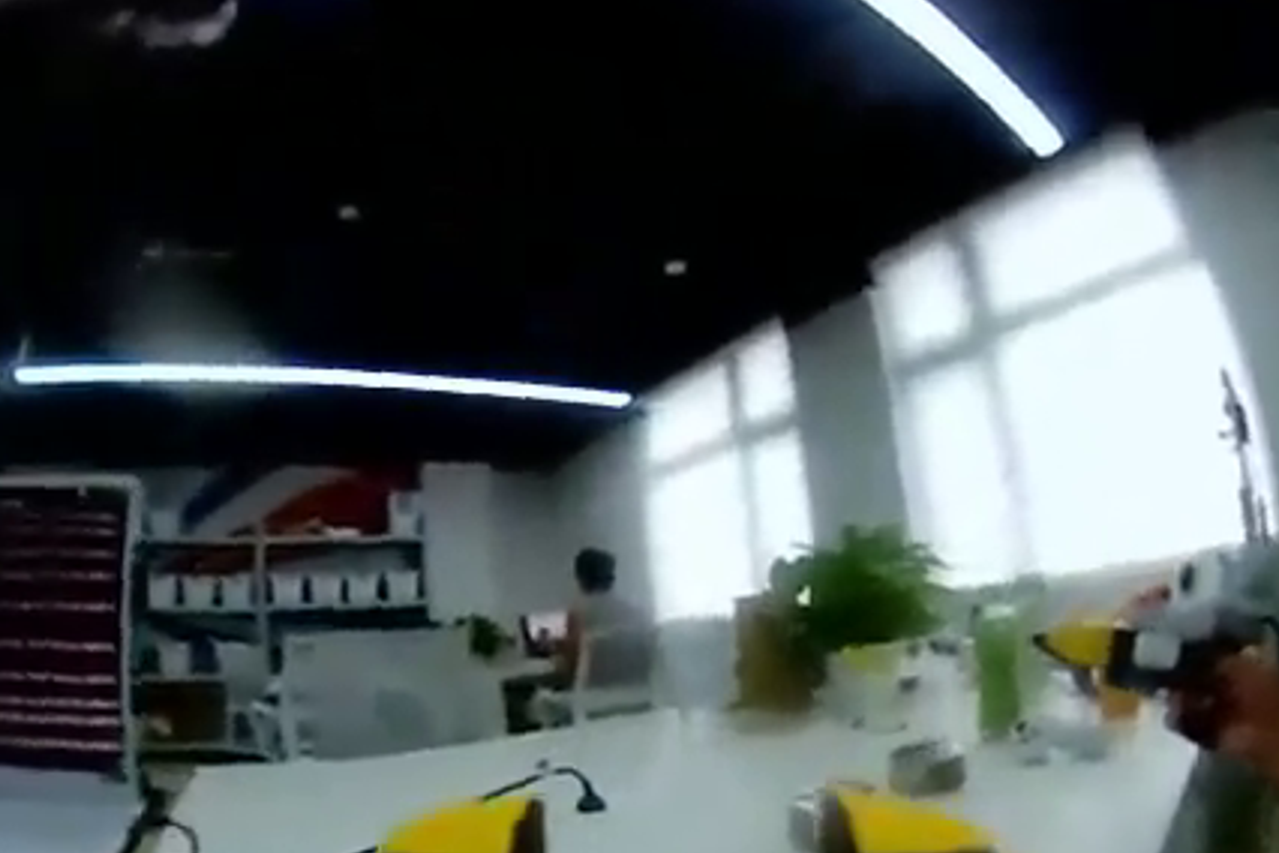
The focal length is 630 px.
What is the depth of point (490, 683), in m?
3.057
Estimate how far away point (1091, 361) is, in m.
2.145
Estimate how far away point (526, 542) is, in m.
5.790
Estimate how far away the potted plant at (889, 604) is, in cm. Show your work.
True size ~ 28.7 cm
Edge pixels: (810, 653), (936, 576)
Size in pixels = sqrt((936 - 810)**2 + (653 - 576)**2) = 148 px
Distance = focal length * true size / size in pixels = 630 * 28.7 / 148 = 122.2 cm
